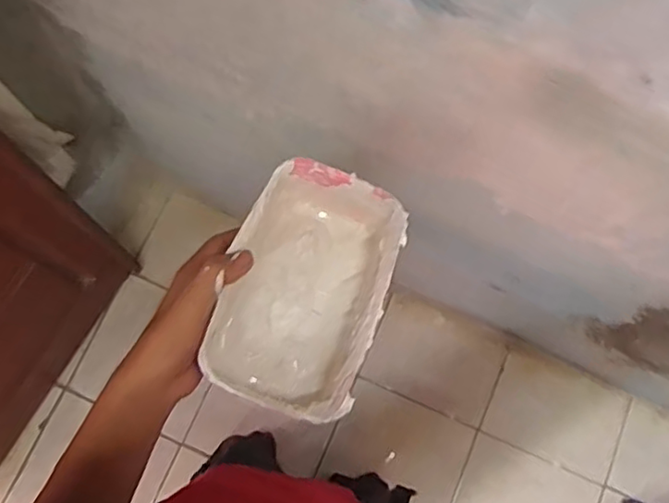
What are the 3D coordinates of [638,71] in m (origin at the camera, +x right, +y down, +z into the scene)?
(0.262, -0.154, 0.561)

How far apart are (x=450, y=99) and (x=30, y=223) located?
0.70m

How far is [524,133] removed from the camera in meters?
0.72

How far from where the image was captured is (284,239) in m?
0.55

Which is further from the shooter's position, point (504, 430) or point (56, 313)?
point (504, 430)

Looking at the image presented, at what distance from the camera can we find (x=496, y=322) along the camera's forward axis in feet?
4.83

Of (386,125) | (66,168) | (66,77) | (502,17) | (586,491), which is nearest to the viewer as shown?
(502,17)

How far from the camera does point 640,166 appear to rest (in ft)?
2.25

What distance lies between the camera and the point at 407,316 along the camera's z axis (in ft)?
4.81

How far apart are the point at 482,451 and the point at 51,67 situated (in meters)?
1.16

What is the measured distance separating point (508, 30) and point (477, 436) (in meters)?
1.08

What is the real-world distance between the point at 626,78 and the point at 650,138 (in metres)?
0.10

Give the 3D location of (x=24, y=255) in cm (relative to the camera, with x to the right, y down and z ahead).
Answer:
(-50.6, 0.7, 106.7)

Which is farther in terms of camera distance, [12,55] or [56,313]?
[56,313]

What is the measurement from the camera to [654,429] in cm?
149.6

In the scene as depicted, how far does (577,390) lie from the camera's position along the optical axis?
57.38 inches

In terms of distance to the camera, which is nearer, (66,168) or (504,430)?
(66,168)

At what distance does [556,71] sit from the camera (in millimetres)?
606

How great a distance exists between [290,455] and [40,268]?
0.67 m

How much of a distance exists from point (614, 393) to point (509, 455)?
27.1 cm

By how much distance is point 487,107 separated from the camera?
696mm

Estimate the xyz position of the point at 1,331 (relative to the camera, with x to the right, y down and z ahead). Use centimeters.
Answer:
(-57.4, 13.8, 112.5)

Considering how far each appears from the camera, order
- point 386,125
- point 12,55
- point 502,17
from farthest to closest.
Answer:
1. point 12,55
2. point 386,125
3. point 502,17
